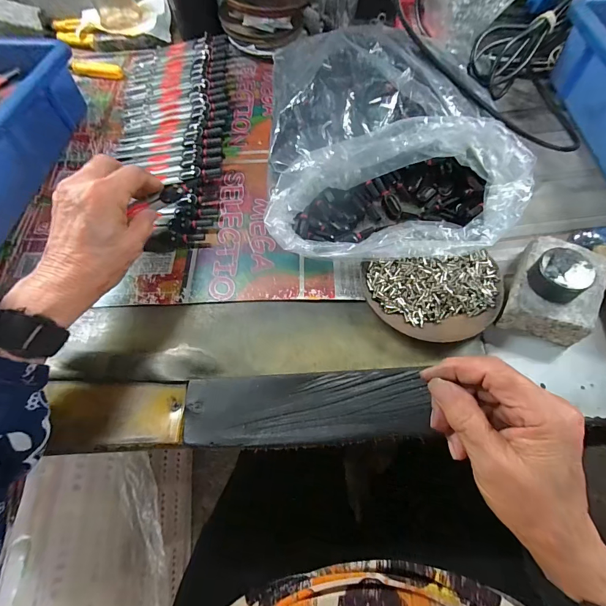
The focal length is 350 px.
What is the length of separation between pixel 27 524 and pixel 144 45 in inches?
24.00

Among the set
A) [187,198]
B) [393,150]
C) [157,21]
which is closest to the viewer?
[393,150]

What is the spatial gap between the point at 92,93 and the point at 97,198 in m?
0.334

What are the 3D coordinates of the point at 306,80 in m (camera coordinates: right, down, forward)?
(0.003, -0.219, 0.339)

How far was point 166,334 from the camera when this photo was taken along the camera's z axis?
298mm

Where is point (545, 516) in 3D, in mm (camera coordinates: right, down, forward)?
(129, 114, 184)

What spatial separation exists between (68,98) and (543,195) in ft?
1.774

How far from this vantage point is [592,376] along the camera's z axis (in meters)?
0.271

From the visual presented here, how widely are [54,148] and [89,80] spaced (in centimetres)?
15.6

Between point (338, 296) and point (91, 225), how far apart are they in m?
0.197

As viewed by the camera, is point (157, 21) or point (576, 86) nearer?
point (576, 86)

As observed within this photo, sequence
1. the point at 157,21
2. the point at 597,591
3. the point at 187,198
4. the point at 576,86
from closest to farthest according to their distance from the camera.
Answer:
the point at 597,591
the point at 187,198
the point at 576,86
the point at 157,21

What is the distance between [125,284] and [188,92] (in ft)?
0.848

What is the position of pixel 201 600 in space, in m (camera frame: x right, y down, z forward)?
(-0.104, 0.306, 0.356)

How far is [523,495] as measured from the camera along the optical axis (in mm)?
186

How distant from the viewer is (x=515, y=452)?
19.3 cm

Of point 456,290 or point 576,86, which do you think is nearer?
point 456,290

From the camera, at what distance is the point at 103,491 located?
0.486 meters

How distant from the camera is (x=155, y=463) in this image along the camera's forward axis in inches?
26.67

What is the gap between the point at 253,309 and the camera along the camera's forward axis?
306 mm

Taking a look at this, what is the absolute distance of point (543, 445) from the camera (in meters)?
0.184

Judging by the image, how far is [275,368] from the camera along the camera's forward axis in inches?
11.08

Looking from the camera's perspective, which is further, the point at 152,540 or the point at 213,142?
the point at 152,540
